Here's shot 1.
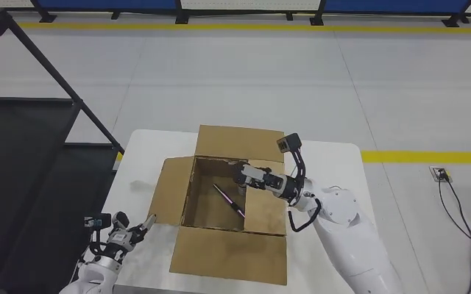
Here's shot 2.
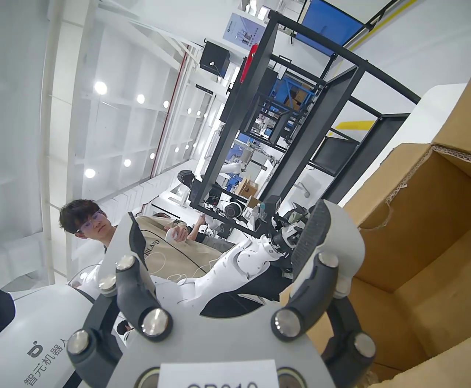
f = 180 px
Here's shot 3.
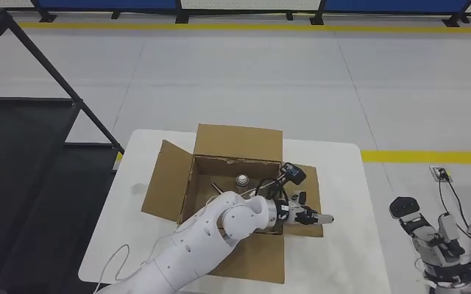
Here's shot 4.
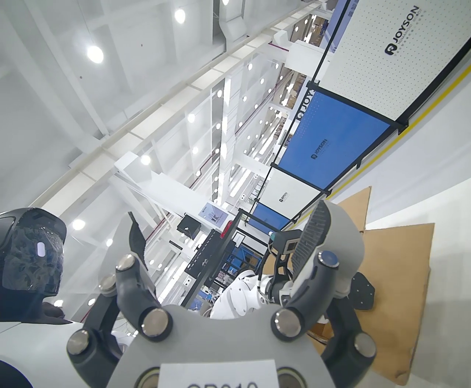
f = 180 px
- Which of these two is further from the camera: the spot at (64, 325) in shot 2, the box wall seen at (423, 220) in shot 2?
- the spot at (64, 325) in shot 2
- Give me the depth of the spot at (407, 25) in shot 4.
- 125.4 cm
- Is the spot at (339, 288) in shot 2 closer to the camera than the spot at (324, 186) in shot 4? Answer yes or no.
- yes
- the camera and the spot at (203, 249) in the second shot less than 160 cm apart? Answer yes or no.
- yes
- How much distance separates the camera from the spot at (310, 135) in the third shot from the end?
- 72.6 cm
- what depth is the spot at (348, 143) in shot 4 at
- 224.9 cm
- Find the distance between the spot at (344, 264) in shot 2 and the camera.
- 7.7 cm
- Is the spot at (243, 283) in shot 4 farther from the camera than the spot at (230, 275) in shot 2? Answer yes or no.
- no
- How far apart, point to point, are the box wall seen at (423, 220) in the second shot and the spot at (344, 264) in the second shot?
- 29.3 cm
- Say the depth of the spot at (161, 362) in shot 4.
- 5.2 cm
